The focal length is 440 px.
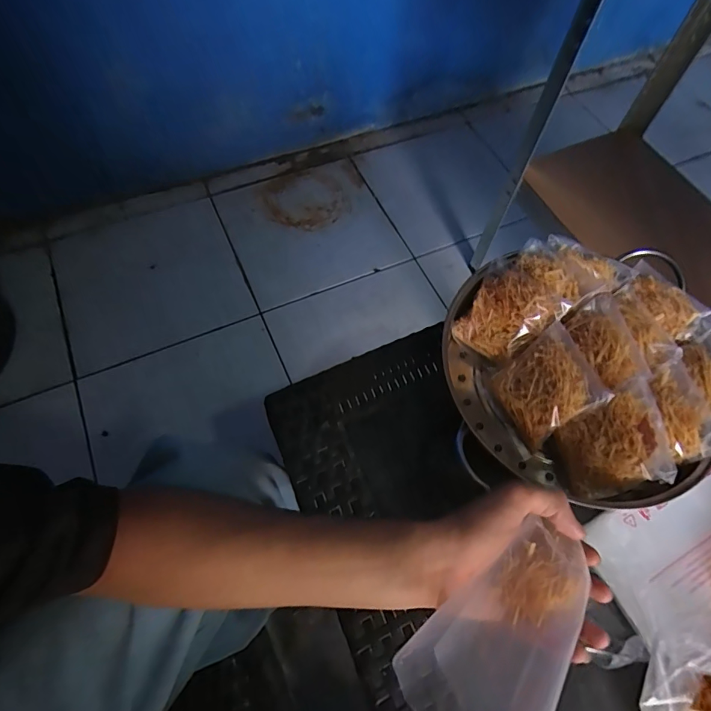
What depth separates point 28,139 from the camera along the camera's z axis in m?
0.99

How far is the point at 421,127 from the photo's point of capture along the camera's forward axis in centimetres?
125.0

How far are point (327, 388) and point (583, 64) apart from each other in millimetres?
1577

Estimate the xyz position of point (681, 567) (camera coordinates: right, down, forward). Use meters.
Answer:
(0.282, 0.183, 0.370)

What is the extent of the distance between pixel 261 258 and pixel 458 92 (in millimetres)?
850

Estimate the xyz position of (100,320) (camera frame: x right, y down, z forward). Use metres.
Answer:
(-0.590, -0.082, 1.031)

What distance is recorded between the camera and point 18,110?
0.92m

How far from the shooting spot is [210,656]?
0.44 meters

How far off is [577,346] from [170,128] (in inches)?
37.39

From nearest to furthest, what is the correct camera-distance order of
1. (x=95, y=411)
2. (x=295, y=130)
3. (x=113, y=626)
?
(x=113, y=626), (x=95, y=411), (x=295, y=130)

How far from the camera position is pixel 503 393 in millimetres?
427

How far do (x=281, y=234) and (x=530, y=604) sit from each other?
95.1 cm

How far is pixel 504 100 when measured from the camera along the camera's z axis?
54.41 inches

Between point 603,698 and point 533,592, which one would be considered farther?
point 603,698

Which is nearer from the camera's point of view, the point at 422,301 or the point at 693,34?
the point at 693,34

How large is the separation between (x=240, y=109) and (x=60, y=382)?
0.70 metres

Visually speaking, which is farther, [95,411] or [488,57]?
[488,57]

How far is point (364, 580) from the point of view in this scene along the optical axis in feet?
0.92

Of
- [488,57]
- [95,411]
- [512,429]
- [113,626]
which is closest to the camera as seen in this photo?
[113,626]

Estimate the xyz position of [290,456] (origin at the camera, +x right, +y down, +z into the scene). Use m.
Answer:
(-0.063, 0.098, 0.424)

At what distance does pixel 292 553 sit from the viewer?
0.941 feet

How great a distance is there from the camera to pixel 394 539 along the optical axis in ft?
0.93

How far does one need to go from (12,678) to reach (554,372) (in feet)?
1.64
